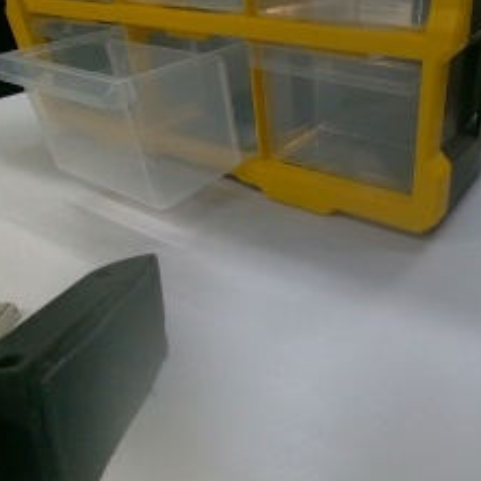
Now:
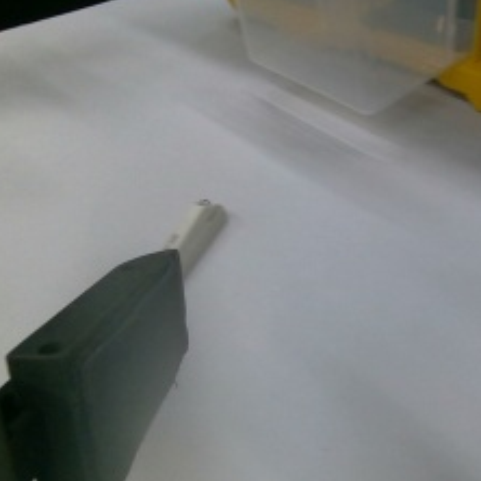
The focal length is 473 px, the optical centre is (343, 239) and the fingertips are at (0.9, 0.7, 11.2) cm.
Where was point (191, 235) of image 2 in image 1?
out of view
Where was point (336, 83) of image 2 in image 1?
[134, 183]
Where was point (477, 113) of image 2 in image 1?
[270, 201]
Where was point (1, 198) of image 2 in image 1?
out of view
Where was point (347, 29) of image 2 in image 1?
[143, 135]
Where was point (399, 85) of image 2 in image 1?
[196, 182]
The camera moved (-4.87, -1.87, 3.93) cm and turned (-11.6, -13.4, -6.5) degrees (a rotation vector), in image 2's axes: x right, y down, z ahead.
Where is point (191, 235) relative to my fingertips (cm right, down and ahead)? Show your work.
Same point in image 1: out of view, so can't triangulate
Depth by eye: about 21.3 cm
Right of the camera = (x - centre x) * depth / focal length = (191 - 343) * 21.3 / 473 = -6.8 cm
Down from the camera = (y - centre y) * depth / focal length = (235 - 239) * 21.3 / 473 = -0.2 cm
Offset = (right, down, depth) - fingertips = (-6.8, -0.2, 21.3) - (0.9, 0.7, 11.2) = (-7.7, -0.9, 10.1) cm
If I closed now, would that point be between the fingertips? no
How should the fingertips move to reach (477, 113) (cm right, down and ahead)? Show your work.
Same point in image 1: (270, 201)
Lens distortion: small
Corrected for the turn = (270, 201) rotated by (11.6, 13.4, 6.5) degrees = (391, 100)
Shift in x = 391 - 477 = -86 px
Pixels from centre = 391 - 343 = 48 px
Depth = (focal length * move right - pixels from centre * move ahead) / shift = (473 * (-4.87) - 48 * 3.93) / (-86) = (-2303.51 - 188.64) / (-86) = -2492.15 / (-86) = 29.0 cm
Right of the camera = (x - centre x) * depth / focal length = (477 - 343) * 29.0 / 473 = 8.2 cm
Down from the camera = (y - centre y) * depth / focal length = (113 - 239) * 29.0 / 473 = -7.7 cm
Offset = (right, down, depth) - fingertips = (8.2, -7.7, 29.0) - (0.9, 0.7, 11.2) = (7.3, -8.4, 17.8) cm
If I closed now, would that point be between the fingertips? no
